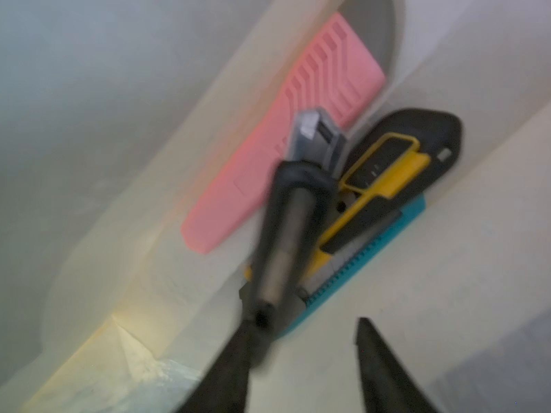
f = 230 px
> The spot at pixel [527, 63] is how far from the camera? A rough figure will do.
Maybe 0.09 meters.
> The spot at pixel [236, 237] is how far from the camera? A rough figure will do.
Maybe 0.15 meters.
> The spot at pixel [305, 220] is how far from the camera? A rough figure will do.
Maybe 0.09 meters.
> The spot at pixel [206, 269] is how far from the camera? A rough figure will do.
Maybe 0.17 meters.
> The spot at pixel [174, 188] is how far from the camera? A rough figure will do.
Maybe 0.15 meters.
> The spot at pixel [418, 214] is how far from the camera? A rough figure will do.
Maybe 0.12 meters.
